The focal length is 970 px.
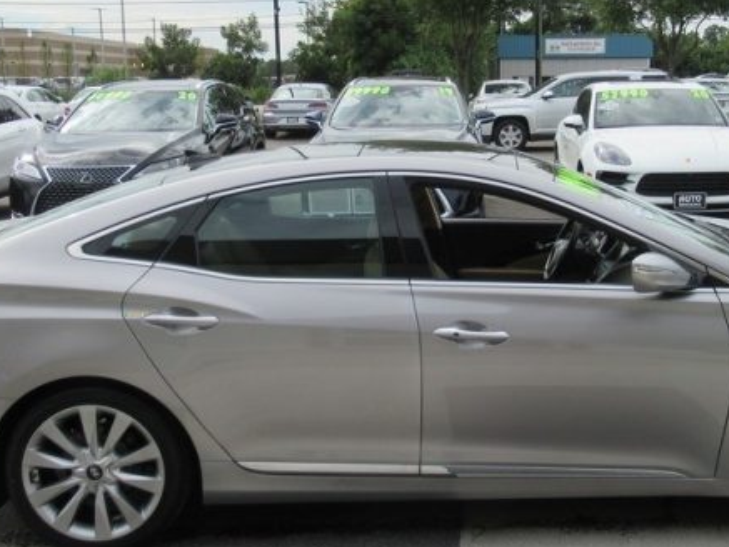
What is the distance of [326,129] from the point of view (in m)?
10.5

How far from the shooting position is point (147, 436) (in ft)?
11.8

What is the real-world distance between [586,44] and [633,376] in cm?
4089

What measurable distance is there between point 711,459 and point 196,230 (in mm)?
2070

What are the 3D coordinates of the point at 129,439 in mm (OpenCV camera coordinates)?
(-844, 598, 3629)

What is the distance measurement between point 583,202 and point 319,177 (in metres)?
1.01

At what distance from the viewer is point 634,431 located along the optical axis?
3419 millimetres

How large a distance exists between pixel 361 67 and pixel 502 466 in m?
38.2

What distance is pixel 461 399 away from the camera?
344 cm

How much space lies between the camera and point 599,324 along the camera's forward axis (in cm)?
338

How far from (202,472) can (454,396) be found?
0.97 m

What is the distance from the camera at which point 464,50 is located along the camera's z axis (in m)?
32.1

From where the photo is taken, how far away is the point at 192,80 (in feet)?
37.9

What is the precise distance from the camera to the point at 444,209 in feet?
13.8

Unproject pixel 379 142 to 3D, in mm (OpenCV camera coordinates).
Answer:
(69, -581, 4269)

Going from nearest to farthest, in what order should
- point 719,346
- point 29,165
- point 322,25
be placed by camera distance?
1. point 719,346
2. point 29,165
3. point 322,25

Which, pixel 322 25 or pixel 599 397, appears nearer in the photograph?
pixel 599 397

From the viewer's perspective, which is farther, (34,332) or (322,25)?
(322,25)

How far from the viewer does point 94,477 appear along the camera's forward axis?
364 centimetres

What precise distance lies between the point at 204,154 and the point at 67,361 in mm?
6817

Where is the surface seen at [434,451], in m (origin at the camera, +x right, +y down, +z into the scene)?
(0.26, 0.64, 3.50)

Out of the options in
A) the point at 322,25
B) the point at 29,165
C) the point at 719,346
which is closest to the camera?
the point at 719,346
